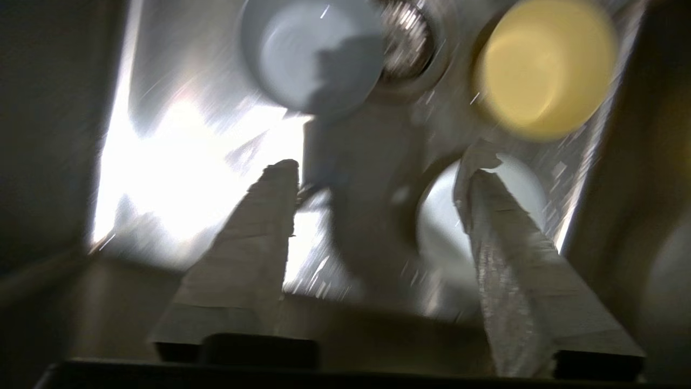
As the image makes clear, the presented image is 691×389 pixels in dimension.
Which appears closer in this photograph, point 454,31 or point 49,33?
point 49,33

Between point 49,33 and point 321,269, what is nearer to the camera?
point 49,33

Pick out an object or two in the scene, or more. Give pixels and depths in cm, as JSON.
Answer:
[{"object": "bluish-white bowl", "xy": [313, 53], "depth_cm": 31.3}, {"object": "white bowl", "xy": [448, 227], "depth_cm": 34.7}, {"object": "yellow bowl", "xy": [546, 67], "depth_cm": 33.3}]

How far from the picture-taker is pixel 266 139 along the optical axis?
1.059 ft

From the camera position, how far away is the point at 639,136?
31.2cm

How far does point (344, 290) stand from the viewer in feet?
1.137

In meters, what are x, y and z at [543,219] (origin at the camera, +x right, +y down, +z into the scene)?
(0.205, 0.024, 0.362)

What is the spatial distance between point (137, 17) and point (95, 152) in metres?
0.123

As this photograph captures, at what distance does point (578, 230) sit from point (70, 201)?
0.476 meters

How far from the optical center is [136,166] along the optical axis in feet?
1.034

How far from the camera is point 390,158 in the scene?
1.119 feet

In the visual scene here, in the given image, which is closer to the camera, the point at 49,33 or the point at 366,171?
the point at 49,33

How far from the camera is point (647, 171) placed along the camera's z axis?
299 millimetres

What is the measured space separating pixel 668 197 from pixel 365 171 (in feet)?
0.828

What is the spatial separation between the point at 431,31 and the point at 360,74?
3.33 inches

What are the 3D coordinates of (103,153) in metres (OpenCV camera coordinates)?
(-0.218, -0.038, 0.308)

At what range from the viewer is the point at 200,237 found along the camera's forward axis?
328 mm

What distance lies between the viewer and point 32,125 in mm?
238
